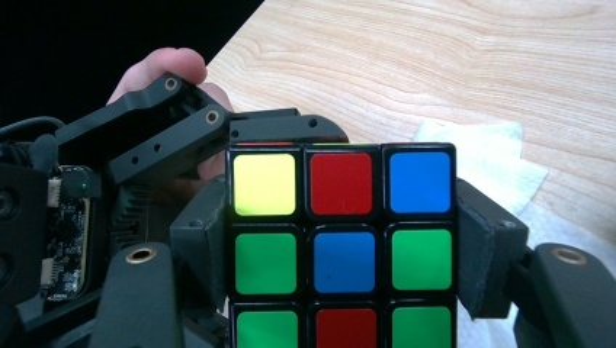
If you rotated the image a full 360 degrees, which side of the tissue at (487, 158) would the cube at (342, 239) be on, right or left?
left
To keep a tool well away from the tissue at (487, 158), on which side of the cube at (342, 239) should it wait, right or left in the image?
left
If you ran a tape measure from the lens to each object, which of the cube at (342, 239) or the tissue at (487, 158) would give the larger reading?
the tissue
